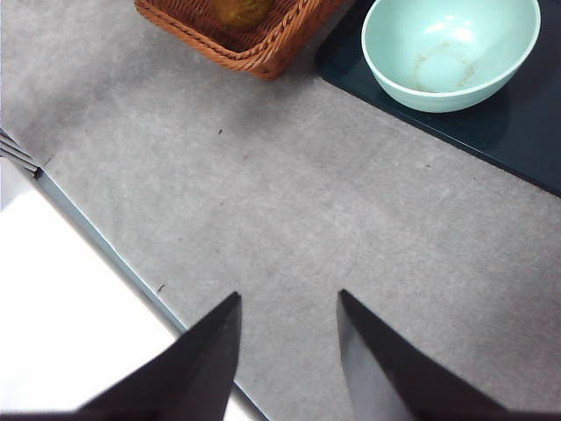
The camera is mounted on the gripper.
With the bowl at (441, 56) as the fixed target, is the dark tray at (511, 131) moved down or up in the image?
Answer:
Up.
For horizontal centring in the photo, must the dark tray at (511, 131) travel left or right?
Answer:
Left.
is the bowl at (441, 56) right of the gripper?
Answer:
Yes.
